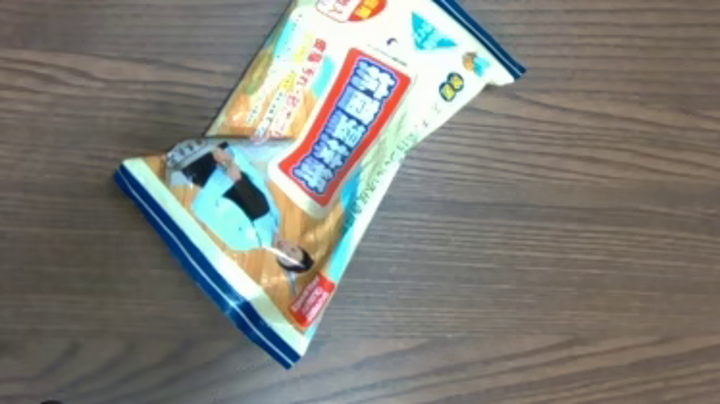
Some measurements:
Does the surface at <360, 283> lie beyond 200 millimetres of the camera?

Yes

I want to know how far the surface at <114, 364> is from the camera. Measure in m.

0.369 metres from the camera.

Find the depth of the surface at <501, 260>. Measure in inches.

It's 16.1 inches away.

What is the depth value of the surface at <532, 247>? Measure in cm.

It's roughly 41.2 centimetres from the lens.

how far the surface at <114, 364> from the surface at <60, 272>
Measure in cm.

6.1 centimetres

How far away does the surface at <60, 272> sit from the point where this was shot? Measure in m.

Its depth is about 0.361 metres.

